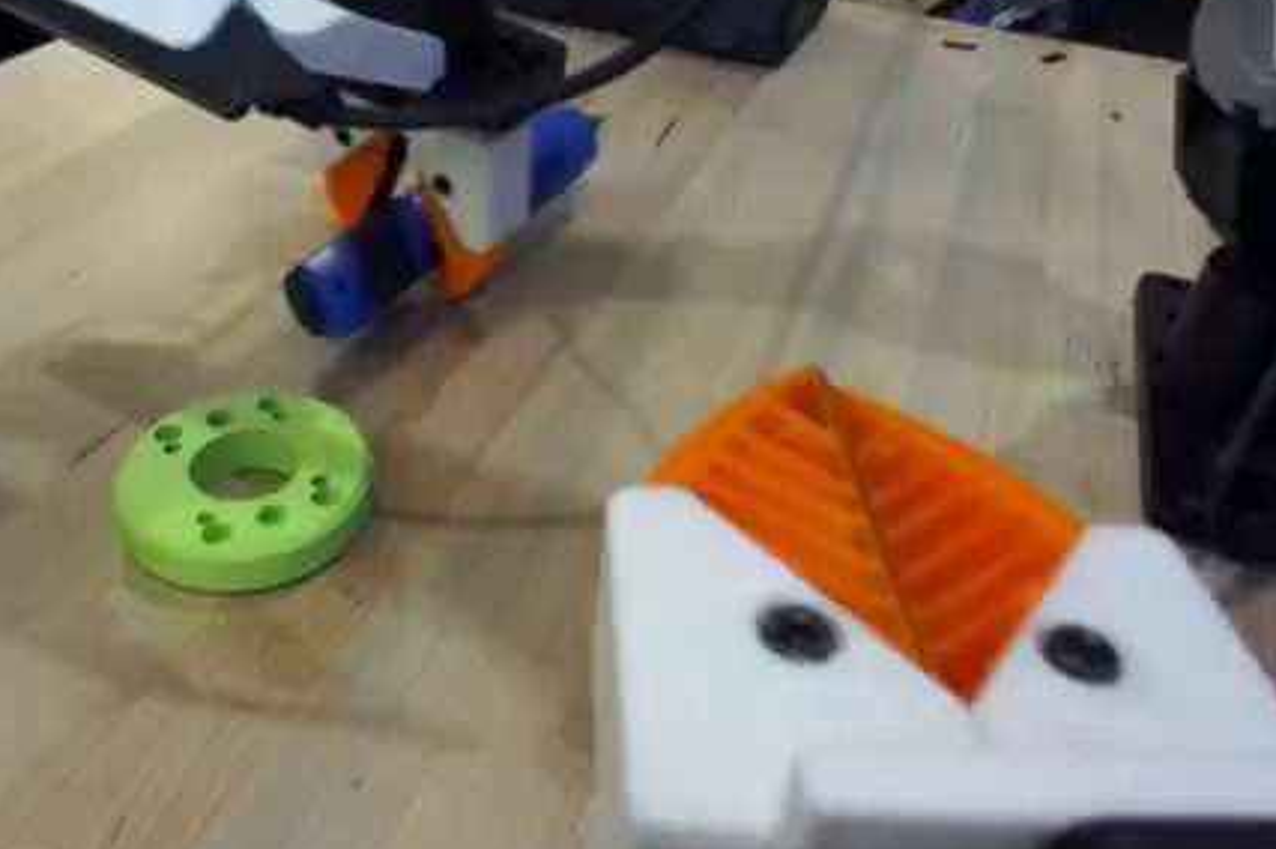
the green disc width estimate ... 9 centimetres.
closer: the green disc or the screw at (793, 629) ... The screw.
